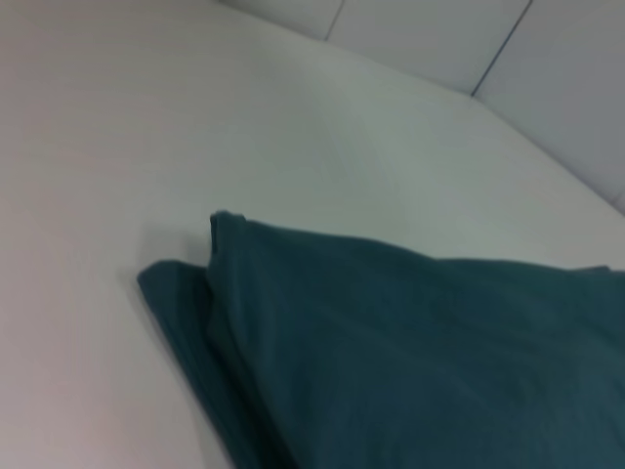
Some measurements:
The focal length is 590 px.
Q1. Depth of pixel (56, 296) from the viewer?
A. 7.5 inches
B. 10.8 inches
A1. B

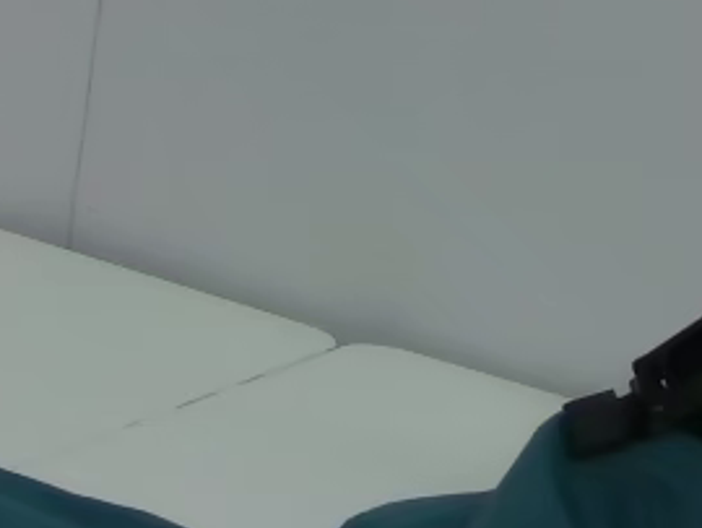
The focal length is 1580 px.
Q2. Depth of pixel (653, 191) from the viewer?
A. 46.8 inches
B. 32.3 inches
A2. B

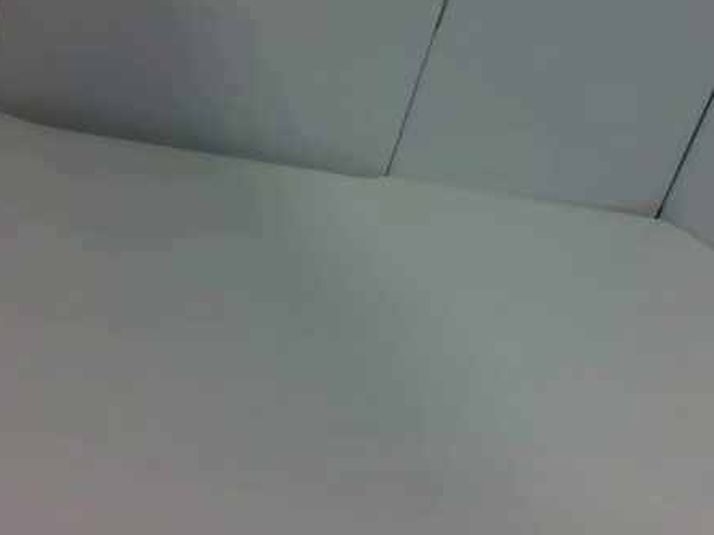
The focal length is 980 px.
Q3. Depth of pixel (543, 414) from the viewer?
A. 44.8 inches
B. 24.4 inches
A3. B

